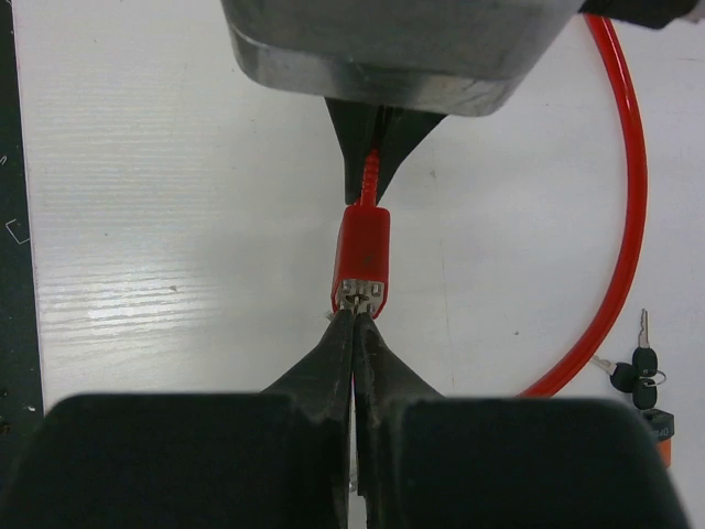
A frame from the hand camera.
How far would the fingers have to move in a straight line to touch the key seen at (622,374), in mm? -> 286
